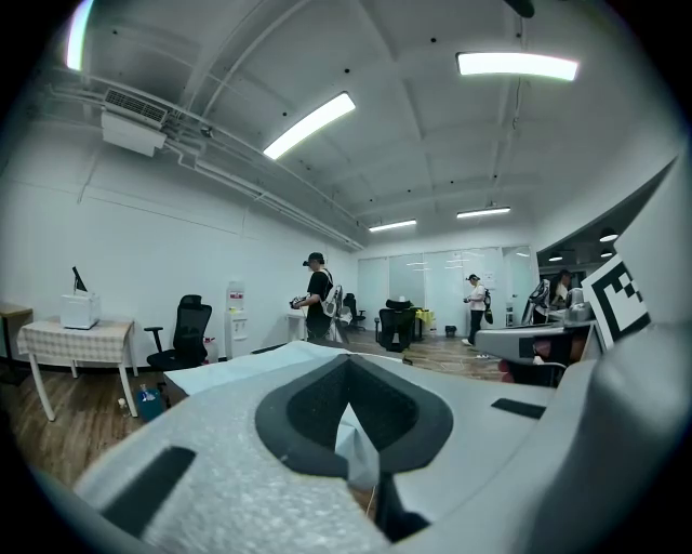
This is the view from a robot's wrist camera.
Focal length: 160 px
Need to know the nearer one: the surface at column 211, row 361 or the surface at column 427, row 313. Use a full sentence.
Checking the surface at column 211, row 361 against the surface at column 427, row 313, the one with less depth is the surface at column 211, row 361.

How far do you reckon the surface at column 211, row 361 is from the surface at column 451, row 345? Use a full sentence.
The actual distance between the surface at column 211, row 361 and the surface at column 451, row 345 is close to 4.28 metres.

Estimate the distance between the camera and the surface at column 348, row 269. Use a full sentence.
From the lens, the surface at column 348, row 269 is about 5.33 metres away.

